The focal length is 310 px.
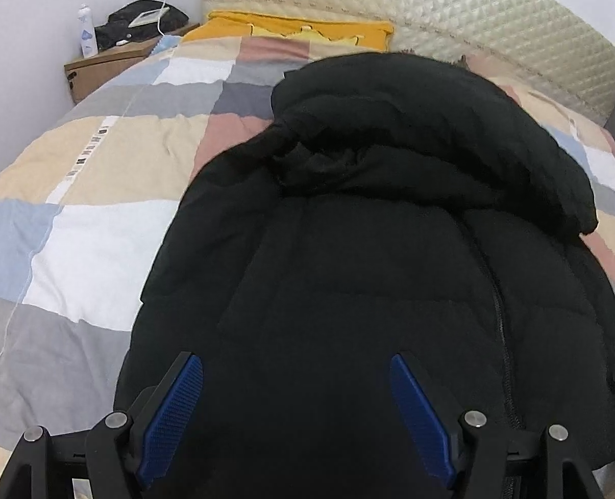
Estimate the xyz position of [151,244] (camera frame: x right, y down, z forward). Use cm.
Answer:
(-16.2, -0.7, 30.0)

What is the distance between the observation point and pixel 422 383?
3.49 inches

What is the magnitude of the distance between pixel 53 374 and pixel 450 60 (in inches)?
52.07

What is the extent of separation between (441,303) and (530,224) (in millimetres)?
244

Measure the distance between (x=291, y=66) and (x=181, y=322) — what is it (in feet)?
2.271

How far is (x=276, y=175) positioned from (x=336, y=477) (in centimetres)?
27.0

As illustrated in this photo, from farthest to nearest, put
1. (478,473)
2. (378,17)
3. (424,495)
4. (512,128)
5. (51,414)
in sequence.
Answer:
(378,17), (512,128), (51,414), (424,495), (478,473)

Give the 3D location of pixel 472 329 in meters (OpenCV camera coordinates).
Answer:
(0.127, 0.059, 0.212)

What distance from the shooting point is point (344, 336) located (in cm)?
20.0

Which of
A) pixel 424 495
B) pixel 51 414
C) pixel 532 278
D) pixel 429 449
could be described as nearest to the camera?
pixel 429 449

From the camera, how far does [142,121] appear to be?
1.554 ft

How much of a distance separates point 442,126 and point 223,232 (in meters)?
0.243

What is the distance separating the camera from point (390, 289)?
23.5cm

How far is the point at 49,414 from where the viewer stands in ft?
0.565

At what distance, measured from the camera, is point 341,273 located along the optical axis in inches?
9.52

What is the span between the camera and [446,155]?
1.002 ft

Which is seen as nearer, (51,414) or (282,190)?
(51,414)

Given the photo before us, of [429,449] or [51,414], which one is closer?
[429,449]

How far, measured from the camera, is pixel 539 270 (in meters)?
0.270

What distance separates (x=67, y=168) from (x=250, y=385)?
1.521ft

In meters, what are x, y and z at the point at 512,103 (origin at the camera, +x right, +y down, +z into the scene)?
(0.271, -0.199, 0.317)

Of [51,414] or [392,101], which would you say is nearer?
[51,414]

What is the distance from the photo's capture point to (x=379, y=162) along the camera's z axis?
30.8 cm
